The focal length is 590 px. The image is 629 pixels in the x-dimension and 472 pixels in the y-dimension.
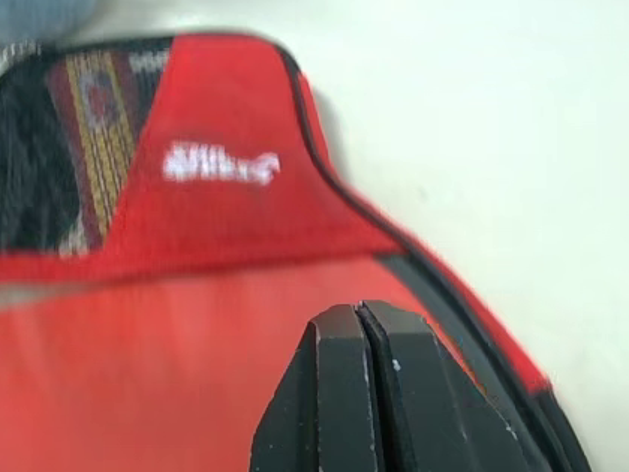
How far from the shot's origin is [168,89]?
20.4 centimetres

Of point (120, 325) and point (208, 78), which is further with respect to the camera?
point (208, 78)

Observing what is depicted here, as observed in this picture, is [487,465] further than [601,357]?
No

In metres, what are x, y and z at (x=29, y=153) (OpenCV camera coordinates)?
(-0.089, -0.026, 0.181)

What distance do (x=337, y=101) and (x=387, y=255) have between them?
9.3cm

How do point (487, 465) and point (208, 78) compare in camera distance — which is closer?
point (487, 465)

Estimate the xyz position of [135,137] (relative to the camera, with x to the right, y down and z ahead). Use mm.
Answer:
(-57, -32, 188)

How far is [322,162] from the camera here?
0.196 meters

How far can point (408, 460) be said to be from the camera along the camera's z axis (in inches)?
2.37

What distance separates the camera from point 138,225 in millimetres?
165

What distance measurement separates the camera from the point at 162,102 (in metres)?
0.200

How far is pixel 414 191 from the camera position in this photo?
0.210 metres

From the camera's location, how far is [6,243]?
0.157m

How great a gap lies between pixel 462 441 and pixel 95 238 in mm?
127

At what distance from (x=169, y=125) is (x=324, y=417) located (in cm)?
14.7

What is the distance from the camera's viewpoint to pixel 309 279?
0.164 metres

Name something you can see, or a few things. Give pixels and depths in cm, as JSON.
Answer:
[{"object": "table tennis paddle", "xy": [92, 129], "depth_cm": 19.0}]
